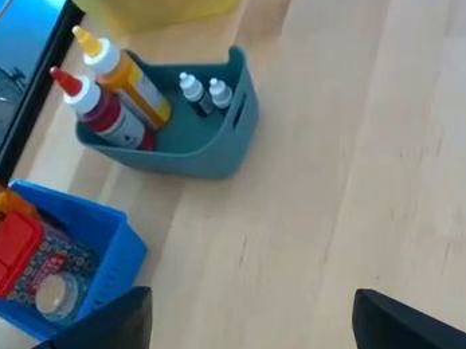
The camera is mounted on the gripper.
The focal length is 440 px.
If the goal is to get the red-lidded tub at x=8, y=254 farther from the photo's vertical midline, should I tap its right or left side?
right

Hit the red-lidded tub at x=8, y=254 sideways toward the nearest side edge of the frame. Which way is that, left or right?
left

